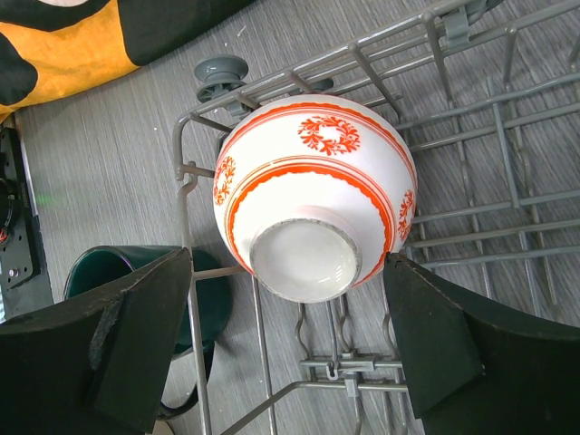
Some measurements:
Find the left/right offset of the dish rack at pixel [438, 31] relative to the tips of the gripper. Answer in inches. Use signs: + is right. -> 2.4
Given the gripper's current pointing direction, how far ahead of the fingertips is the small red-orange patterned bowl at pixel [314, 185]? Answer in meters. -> 0.024
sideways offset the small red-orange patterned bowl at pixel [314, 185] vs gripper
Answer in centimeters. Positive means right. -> 1.3
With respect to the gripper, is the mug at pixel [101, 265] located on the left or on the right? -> left
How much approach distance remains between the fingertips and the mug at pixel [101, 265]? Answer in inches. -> 2.1
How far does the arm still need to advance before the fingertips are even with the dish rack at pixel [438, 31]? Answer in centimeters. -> 6.3
